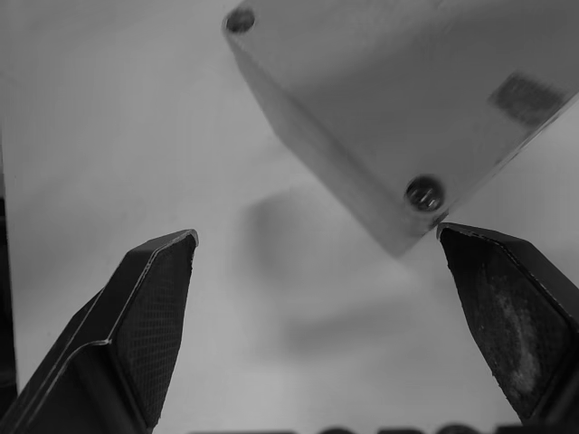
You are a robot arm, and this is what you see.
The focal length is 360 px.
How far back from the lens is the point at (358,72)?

approximately 8.9 centimeters

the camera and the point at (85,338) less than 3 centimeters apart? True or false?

false

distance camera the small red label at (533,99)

approximately 7.9 centimeters

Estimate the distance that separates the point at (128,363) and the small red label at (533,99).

approximately 10.0 centimeters

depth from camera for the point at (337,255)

approximately 13.1 centimeters

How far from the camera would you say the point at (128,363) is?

approximately 6.0 centimeters

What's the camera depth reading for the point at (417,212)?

approximately 7.8 centimeters

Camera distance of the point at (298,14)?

approximately 9.7 centimeters

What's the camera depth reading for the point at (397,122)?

approximately 8.4 centimeters

